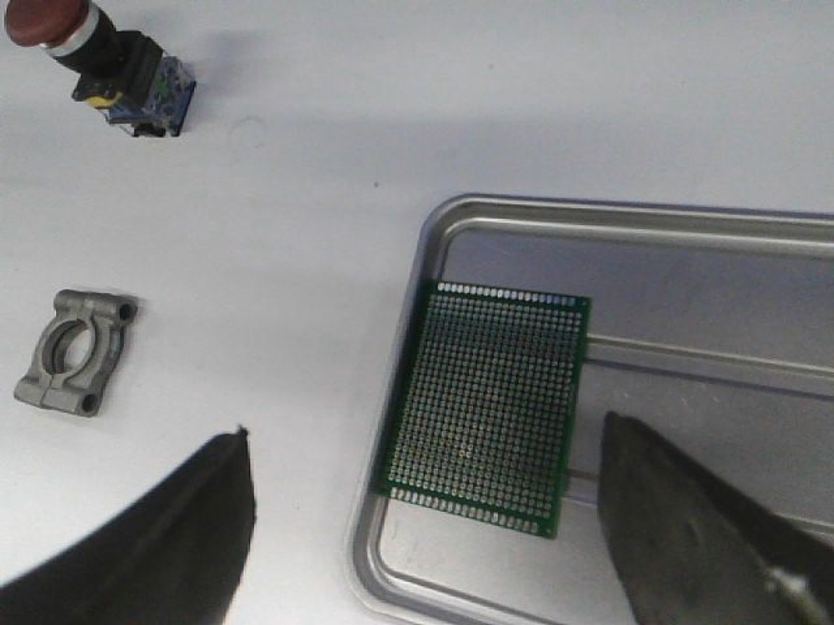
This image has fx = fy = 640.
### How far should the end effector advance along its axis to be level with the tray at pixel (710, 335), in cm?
roughly 9.3 centimeters

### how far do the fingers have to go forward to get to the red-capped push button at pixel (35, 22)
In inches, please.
roughly 7.1 inches

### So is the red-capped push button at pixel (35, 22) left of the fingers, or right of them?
left

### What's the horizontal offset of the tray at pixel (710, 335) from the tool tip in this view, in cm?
9.2 centimeters to the right

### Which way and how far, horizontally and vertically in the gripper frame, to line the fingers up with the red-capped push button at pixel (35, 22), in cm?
15.4 centimeters to the left and 8.3 centimeters up

